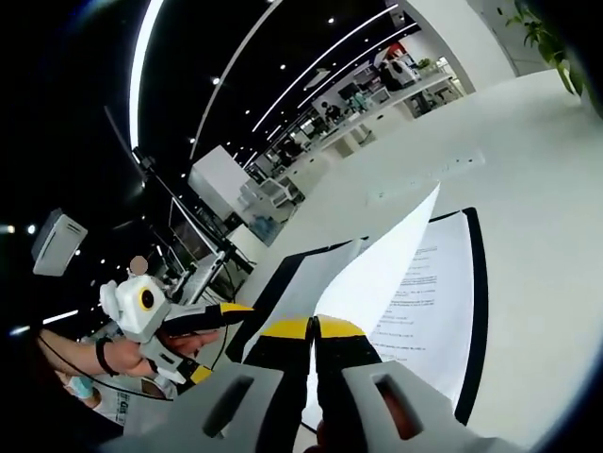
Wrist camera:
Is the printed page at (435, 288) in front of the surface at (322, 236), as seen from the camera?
yep
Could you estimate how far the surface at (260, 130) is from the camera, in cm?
525.3
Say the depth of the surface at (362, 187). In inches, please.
22.2
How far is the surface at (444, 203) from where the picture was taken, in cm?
27.0
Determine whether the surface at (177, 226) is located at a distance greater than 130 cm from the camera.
nope
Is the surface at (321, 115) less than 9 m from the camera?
yep
